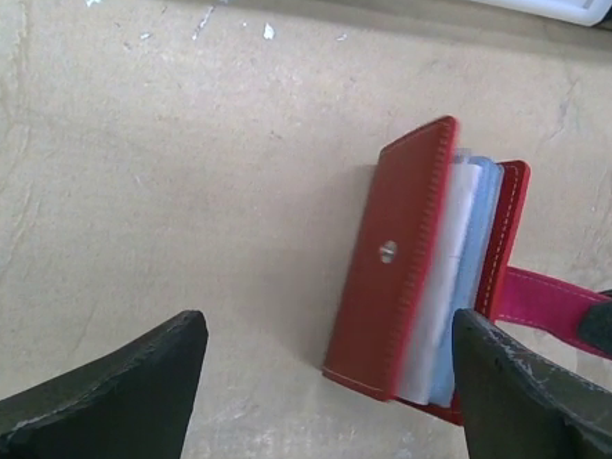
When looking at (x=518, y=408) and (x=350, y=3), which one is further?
(x=350, y=3)

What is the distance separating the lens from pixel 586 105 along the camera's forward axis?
1.060ft

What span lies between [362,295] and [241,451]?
0.084 m

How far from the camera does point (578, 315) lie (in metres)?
0.172

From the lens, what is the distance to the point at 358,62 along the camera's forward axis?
0.260 meters

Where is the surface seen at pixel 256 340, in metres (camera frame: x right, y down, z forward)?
(-0.021, 0.048, 0.234)

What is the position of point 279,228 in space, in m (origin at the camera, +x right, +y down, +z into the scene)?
(-0.011, 0.000, 0.240)

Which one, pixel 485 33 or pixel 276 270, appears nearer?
pixel 276 270

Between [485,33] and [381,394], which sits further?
[485,33]

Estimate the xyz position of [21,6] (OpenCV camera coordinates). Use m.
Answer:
(-0.104, -0.082, 0.206)

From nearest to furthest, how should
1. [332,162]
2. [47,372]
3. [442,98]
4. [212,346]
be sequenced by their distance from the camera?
[47,372], [212,346], [332,162], [442,98]

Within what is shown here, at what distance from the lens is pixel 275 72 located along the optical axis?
0.798 ft

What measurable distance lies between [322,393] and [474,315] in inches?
4.96

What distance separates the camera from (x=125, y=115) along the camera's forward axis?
218 mm

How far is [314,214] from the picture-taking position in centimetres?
24.7

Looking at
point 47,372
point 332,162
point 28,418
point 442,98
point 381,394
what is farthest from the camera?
point 442,98

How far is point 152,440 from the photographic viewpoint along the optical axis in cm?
11.1

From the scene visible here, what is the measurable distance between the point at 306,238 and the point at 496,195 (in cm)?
8.7

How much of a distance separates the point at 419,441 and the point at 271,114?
0.174 meters

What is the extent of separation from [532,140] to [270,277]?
0.177 meters

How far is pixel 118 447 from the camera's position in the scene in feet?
0.311

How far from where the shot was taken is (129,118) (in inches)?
8.59

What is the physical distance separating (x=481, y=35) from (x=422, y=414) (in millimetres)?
207
